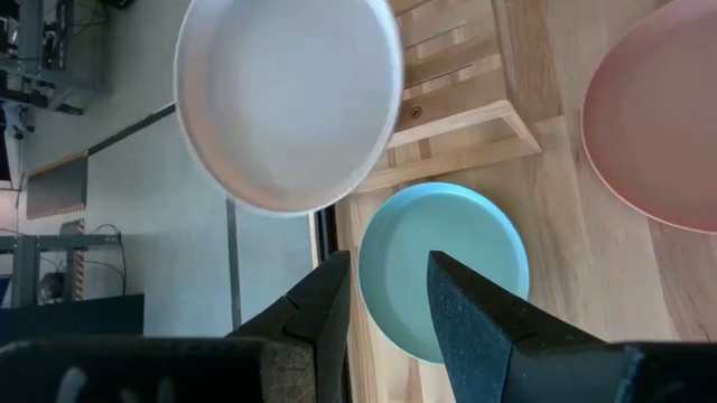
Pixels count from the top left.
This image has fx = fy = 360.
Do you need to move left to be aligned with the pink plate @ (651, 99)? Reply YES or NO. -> NO
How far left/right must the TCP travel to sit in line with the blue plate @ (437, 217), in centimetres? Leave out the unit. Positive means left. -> -7.3
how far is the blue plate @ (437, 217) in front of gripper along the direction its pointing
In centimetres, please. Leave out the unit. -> 27.3
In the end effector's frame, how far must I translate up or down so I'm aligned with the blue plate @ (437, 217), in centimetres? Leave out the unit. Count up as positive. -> -9.4
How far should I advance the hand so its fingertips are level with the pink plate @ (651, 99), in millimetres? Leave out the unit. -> 218
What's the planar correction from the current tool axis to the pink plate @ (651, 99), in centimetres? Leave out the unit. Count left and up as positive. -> [-23.3, 3.6]
